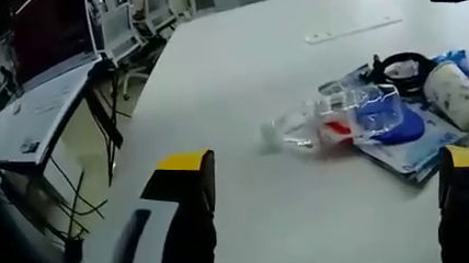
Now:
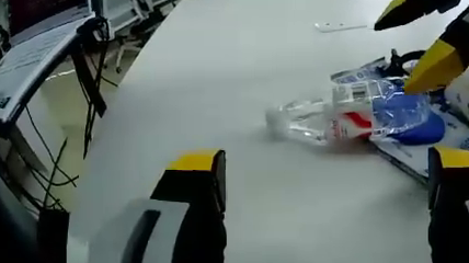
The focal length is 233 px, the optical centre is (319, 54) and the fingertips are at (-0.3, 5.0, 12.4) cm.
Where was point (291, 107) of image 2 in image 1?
[283, 121]
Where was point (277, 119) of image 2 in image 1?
[272, 133]
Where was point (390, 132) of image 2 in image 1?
[372, 134]
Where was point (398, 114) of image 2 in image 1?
[378, 117]
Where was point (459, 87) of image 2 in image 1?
[436, 85]
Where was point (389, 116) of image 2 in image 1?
[370, 120]
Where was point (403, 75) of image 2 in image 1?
[385, 79]
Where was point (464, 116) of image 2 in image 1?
[443, 113]
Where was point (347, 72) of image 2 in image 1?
[333, 83]
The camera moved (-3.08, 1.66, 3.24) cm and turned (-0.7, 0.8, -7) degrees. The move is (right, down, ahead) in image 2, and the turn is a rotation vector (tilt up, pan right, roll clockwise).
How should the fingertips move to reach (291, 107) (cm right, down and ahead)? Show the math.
In image 1: (283, 121)
Lens distortion: too large to triangulate
Depth by eye ≈ 27.4 cm
Right of the camera ≈ -3.4 cm
Down from the camera ≈ 6.4 cm
Offset = (right, down, depth) - fingertips = (-3.4, 6.4, 27.4) - (-0.3, 5.0, 12.4) = (-3.1, 1.4, 15.0) cm
Would the fingertips close on that exact spot? no
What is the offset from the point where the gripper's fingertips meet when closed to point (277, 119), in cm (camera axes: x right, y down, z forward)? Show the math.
In image 1: (272, 133)
Lens distortion: too large to triangulate
Depth by eye ≈ 25.9 cm
Right of the camera ≈ -4.9 cm
Down from the camera ≈ 7.6 cm
Offset = (right, down, depth) - fingertips = (-4.9, 7.6, 25.9) - (-0.3, 5.0, 12.4) = (-4.6, 2.6, 13.5) cm
Would the fingertips close on that exact spot? no
